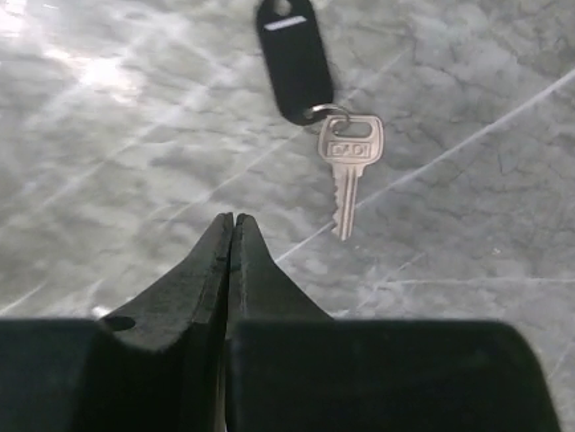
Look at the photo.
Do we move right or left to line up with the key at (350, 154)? right
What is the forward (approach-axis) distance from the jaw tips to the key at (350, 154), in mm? 51
